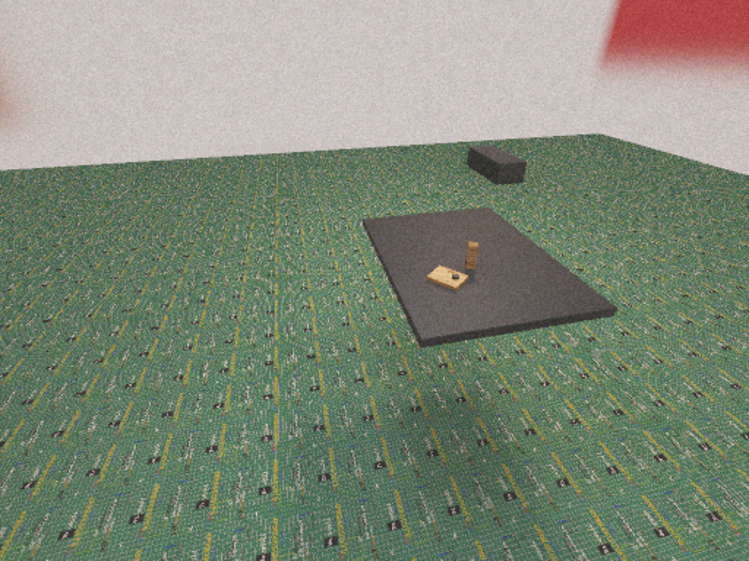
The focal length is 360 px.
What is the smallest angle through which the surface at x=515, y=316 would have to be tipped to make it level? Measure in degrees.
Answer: 2
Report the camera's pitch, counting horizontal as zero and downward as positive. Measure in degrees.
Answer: 33
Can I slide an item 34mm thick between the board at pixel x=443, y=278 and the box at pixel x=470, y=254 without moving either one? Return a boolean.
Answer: True
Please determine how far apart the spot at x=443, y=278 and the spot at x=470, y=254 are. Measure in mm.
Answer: 120
